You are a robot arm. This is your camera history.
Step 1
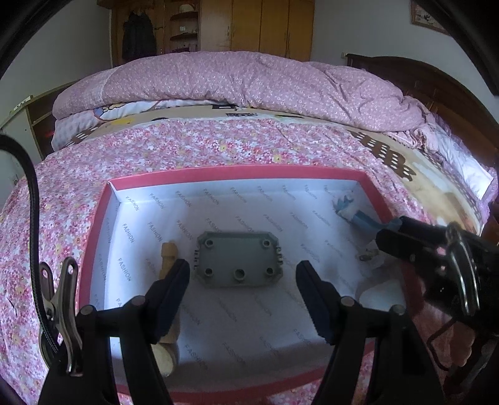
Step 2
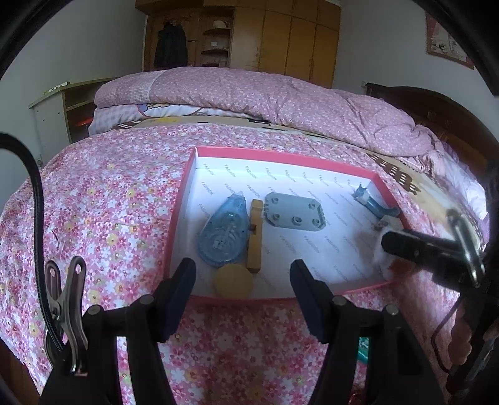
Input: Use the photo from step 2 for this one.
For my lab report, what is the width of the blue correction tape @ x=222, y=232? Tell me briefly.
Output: The true width of the blue correction tape @ x=222, y=232 is 0.040 meters.
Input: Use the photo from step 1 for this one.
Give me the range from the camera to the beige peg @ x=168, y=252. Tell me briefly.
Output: Along the camera's viewing axis, the beige peg @ x=168, y=252 is 0.136 meters out.
